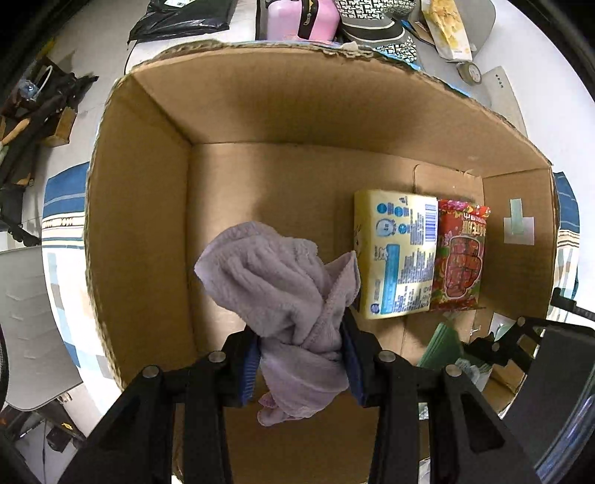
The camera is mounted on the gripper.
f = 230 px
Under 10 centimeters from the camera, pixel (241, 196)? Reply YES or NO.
NO
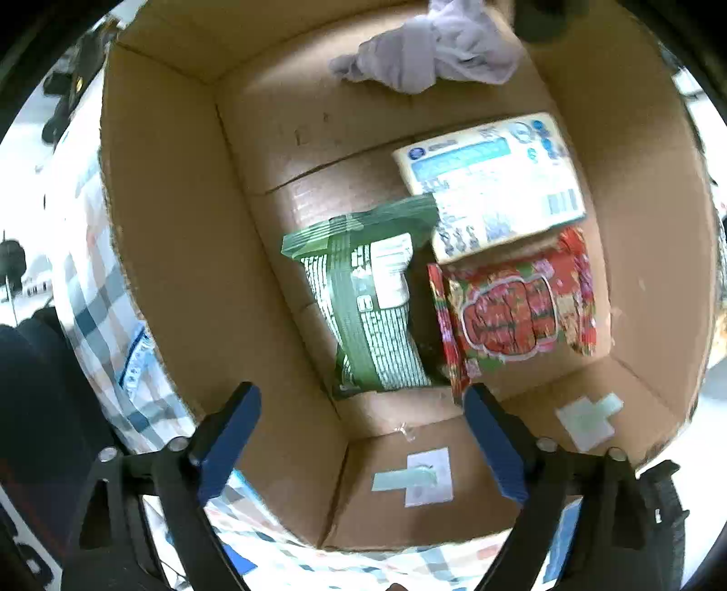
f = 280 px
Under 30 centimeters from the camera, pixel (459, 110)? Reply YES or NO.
YES
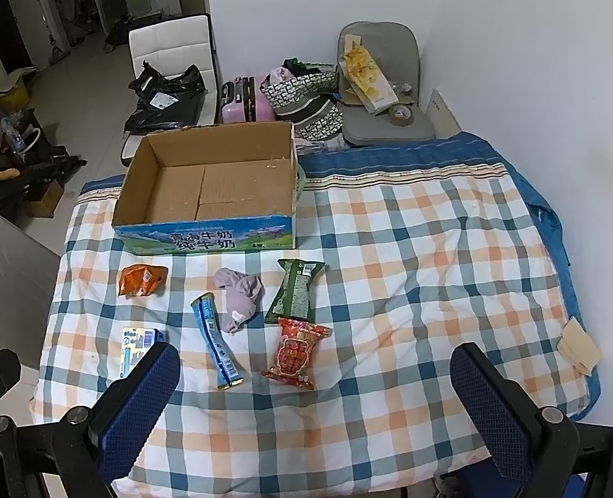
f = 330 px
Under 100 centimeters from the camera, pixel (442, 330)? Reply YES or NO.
YES
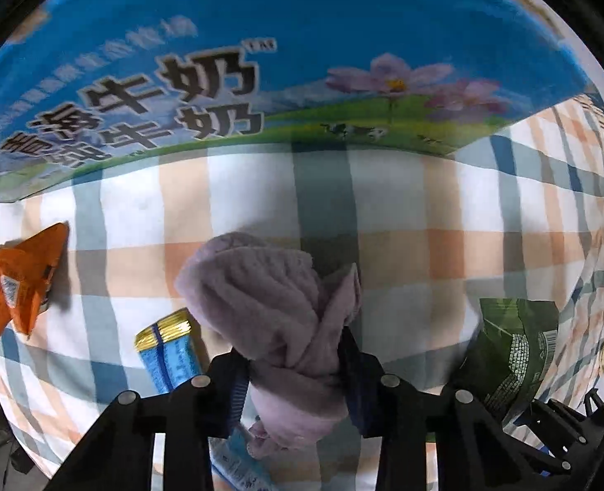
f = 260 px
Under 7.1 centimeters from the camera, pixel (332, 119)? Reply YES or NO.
NO
